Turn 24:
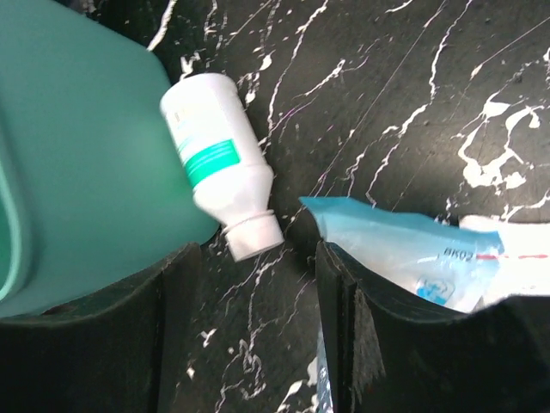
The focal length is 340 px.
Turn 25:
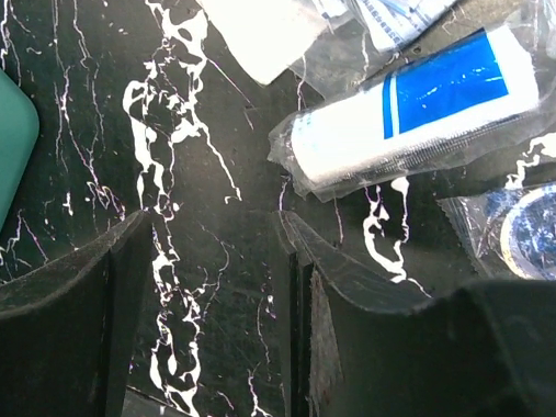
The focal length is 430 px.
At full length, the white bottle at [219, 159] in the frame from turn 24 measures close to ten centimetres.
